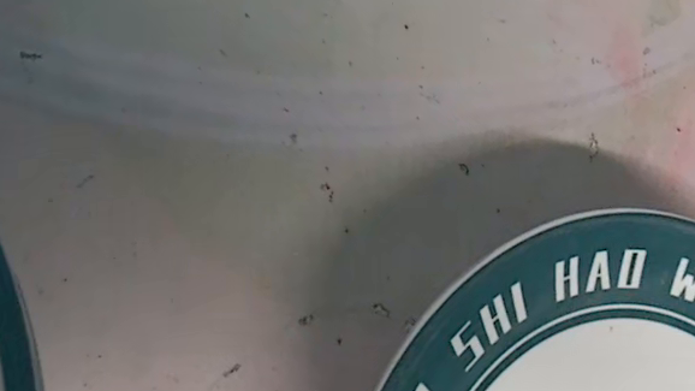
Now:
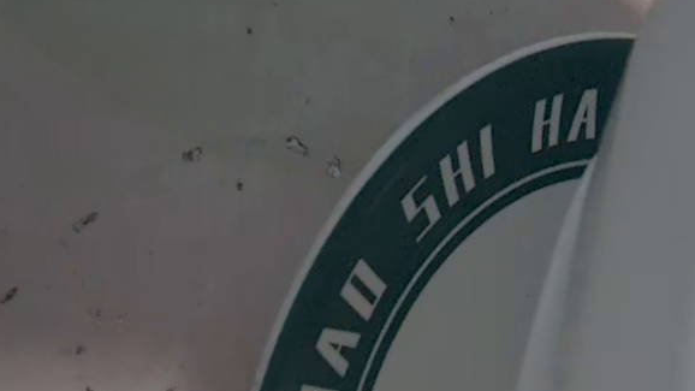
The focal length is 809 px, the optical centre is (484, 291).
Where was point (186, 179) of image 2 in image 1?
[301, 338]
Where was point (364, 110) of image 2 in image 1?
[431, 281]
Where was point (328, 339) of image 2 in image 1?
out of view
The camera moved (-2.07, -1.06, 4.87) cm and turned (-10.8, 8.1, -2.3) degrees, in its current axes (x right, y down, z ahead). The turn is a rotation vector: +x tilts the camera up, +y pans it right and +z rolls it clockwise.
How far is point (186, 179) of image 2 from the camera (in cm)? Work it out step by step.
In image 1: (301, 338)
Lens distortion: small, but non-square pixels can throw off triangulation
Depth by eye ≈ 15.5 cm
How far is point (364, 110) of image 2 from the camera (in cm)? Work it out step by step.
In image 1: (431, 281)
Lens distortion: small, but non-square pixels can throw off triangulation
Depth by eye ≈ 17.5 cm
